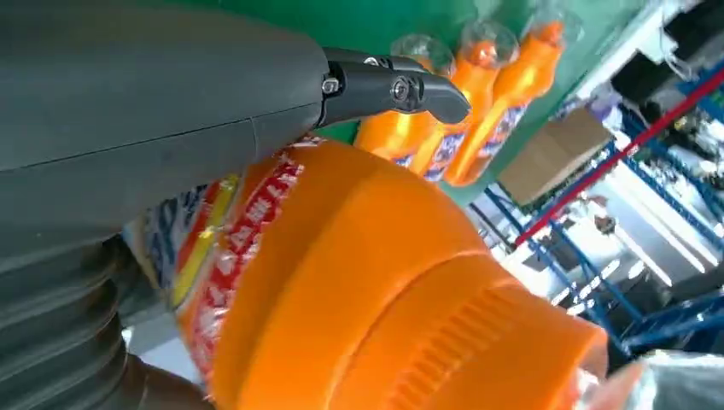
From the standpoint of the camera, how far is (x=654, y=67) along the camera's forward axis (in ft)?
2.48
